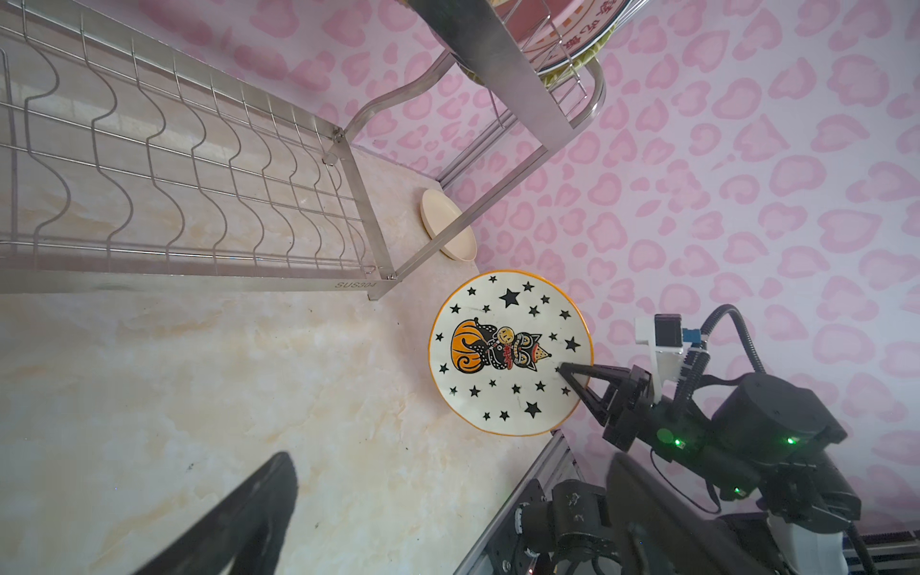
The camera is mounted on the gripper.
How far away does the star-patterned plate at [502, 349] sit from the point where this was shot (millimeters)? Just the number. 452
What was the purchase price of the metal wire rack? The price of the rack cannot be determined from the photograph.
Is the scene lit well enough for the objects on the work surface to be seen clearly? Yes, the lighting is sufficient for the objects on the surface to be seen clearly.
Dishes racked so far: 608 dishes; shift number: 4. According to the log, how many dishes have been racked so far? The log states that 608 dishes have been racked so far.
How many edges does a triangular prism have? Nine edges.
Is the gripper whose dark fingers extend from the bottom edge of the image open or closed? The gripper is open, as its two fingers are spread well apart.
